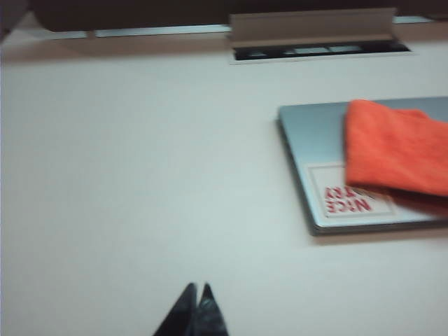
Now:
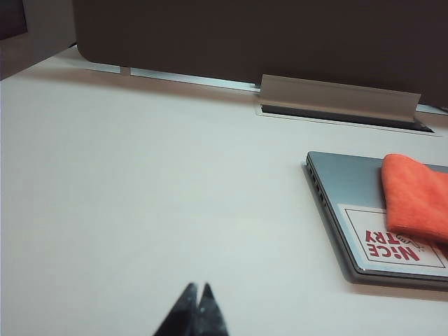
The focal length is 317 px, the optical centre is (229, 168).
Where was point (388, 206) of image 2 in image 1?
[347, 160]
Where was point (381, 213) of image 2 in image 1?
[342, 166]
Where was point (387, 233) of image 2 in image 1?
[345, 187]
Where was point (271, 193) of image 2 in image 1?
[246, 159]
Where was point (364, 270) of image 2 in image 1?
[322, 227]
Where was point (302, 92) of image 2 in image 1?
[275, 26]
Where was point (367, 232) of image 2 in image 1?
[327, 189]
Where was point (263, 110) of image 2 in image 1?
[236, 57]
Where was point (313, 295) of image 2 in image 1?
[281, 253]
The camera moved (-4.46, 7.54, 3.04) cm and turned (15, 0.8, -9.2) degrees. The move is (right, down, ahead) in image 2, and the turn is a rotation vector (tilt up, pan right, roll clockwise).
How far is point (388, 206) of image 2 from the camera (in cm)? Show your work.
Match in image 1: (347, 160)
Lens distortion: small
With the camera's turn undone = (347, 160) rotated by (-15, -0.8, 9.2) degrees = (339, 263)
Disparity in y = 263 - 206 = 57 px
Pixels from centre = 263 - 168 = 95 px
Depth = (focal length * move down - pixels from centre * move ahead) / disparity = (317 * 7.54 - 95 * 3.04) / 57 = (2390.18 - 288.8) / 57 = 2101.38 / 57 = 36.9 cm
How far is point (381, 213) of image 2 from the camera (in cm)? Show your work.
Match in image 1: (342, 166)
Lens distortion: small
With the camera's turn undone = (342, 166) rotated by (-15, -0.8, 9.2) degrees = (334, 269)
Disparity in y = 269 - 213 = 56 px
Pixels from centre = 269 - 168 = 101 px
Depth = (focal length * move down - pixels from centre * move ahead) / disparity = (317 * 7.54 - 101 * 3.04) / 56 = (2390.18 - 307.04) / 56 = 2083.14 / 56 = 37.2 cm
